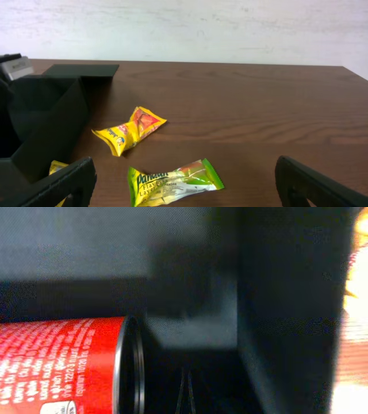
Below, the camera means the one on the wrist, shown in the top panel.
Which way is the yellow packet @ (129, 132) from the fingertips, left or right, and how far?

About 8.6 cm left.

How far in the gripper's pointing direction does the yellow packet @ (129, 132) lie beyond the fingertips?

18.2 cm in the pointing direction.

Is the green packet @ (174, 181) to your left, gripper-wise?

yes

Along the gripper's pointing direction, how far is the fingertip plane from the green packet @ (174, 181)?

10.8 cm from the fingertips.

